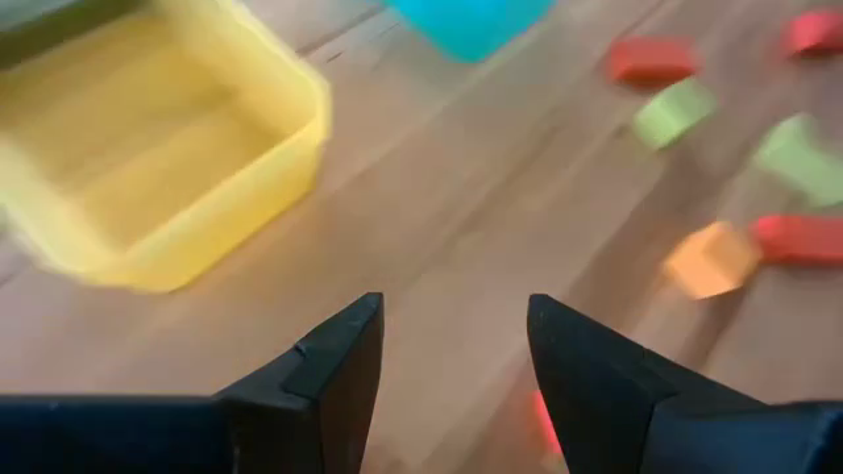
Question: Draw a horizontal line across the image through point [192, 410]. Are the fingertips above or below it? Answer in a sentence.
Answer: The fingertips appear above point [192, 410] in the image.

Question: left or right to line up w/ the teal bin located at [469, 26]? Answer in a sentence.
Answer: For alignment with the teal bin, the direction of travel is right.

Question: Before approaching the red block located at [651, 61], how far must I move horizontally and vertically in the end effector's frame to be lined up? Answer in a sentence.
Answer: In the gripper's own frame, pointing the fingers straight at the red block located at [651, 61] calls for a shift of 0.156 m right and 0.074 m up.

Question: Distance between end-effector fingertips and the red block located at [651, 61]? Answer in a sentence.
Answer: The gap between the jaw tips and the red block located at [651, 61] is about 0.298 m.

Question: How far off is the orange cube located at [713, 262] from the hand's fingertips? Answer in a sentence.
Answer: From the end effector fingertips to the orange cube located at [713, 262] it is 0.202 m.

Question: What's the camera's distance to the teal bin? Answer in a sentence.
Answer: The distance from the camera to the teal bin comes out to 0.280 m.

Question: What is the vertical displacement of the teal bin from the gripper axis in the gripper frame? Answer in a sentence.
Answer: For the arm to point straight at the teal bin, its up/down shift in the gripper's own frame is 0.092 m up.

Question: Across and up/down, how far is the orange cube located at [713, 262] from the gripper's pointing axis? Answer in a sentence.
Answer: The alignment correction needed for the orange cube located at [713, 262] in the gripper frame is 0.153 m right and 0.038 m down.

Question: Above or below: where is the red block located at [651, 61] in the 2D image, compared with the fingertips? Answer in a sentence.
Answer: The red block located at [651, 61] appears above the fingertips in the 2D image.

